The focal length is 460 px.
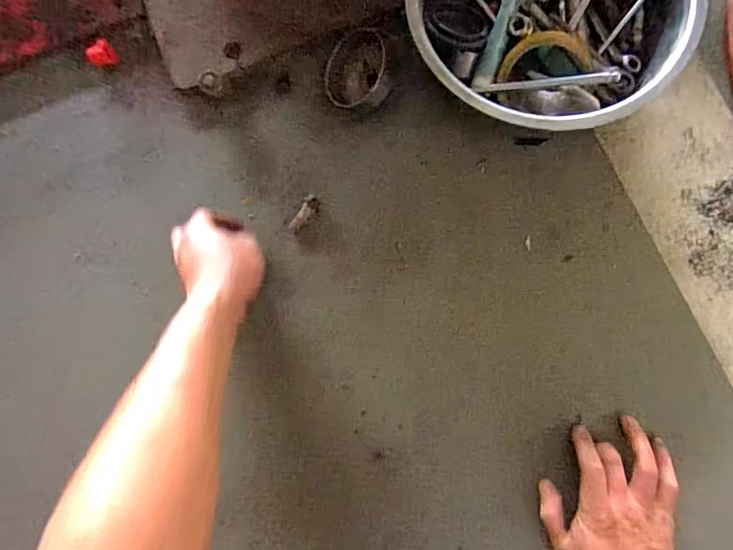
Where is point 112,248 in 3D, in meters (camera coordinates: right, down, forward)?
(-0.286, -0.030, 0.547)

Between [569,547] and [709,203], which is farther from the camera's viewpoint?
[709,203]

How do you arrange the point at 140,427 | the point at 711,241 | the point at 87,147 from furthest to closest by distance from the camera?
the point at 87,147, the point at 711,241, the point at 140,427

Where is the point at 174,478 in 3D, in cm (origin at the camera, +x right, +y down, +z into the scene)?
(-10.9, 11.7, 27.6)

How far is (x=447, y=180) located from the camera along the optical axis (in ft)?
1.71

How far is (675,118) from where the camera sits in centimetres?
48.4

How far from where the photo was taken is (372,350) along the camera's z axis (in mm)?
542

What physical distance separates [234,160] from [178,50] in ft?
0.47

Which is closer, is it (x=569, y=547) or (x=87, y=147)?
(x=569, y=547)

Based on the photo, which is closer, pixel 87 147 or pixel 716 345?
pixel 716 345

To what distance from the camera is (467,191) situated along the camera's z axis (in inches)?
20.40

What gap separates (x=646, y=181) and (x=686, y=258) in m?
0.09

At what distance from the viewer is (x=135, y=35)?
1.836ft

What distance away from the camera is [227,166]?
54.6 cm

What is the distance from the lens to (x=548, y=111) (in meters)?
0.43

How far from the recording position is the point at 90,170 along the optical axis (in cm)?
56.1

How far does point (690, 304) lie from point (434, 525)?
1.194ft

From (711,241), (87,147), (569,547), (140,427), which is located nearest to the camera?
(140,427)

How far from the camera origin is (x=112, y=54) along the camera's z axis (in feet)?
1.85

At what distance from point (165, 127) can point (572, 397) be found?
22.01 inches

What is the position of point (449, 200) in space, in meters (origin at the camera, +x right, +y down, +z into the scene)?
(0.097, -0.086, 0.520)

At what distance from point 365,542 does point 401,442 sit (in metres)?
0.11

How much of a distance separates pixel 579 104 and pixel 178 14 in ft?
1.54
